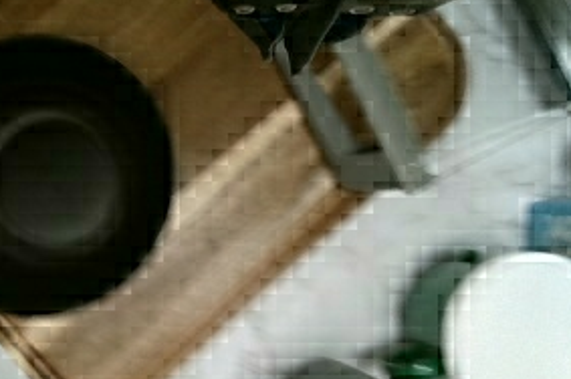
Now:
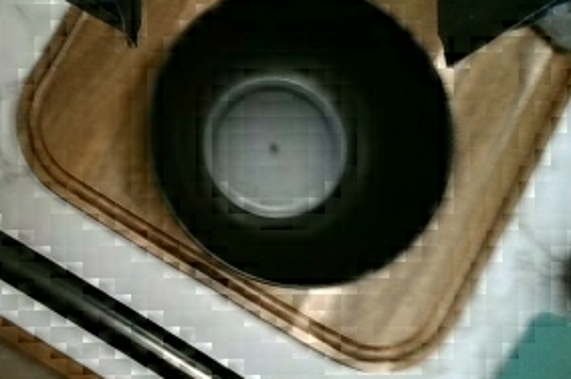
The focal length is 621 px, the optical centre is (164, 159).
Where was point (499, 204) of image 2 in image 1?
[230, 299]
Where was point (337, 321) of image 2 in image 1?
[54, 353]
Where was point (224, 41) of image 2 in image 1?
[27, 72]
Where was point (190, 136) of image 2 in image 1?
out of view
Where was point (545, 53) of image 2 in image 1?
[328, 182]
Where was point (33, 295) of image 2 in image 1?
out of view
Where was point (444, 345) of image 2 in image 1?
out of view
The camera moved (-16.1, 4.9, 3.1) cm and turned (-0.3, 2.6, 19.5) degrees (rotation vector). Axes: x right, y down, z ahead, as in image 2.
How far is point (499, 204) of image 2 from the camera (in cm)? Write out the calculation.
In image 1: (230, 299)
Lens distortion: small
With the camera's turn undone = (230, 299) rotated by (0.3, -2.6, -19.5) degrees = (244, 270)
Parallax in x = 244 - 499 = -255 px
Pixels from centre = 244 - 164 = 80 px
Depth = (focal length * move right - pixels from centre * move ahead) / parallax = (621 * (-16.1) - 80 * 3.1) / (-255) = (-9998.1 - 248) / (-255) = -10246.1 / (-255) = 40.2 cm
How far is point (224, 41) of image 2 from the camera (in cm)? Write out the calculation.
In image 1: (27, 72)
Lens distortion: small
With the camera's turn undone = (27, 72) rotated by (0.3, -2.6, -19.5) degrees = (-25, 124)
Parallax in x = -25 - 224 = -249 px
Pixels from centre = -25 - 164 = -189 px
Depth = (focal length * move right - pixels from centre * move ahead) / parallax = (621 * (-16.1) - (-189) * 3.1) / (-249) = (-9998.1 - (-585.9)) / (-249) = -9412.2 / (-249) = 37.8 cm
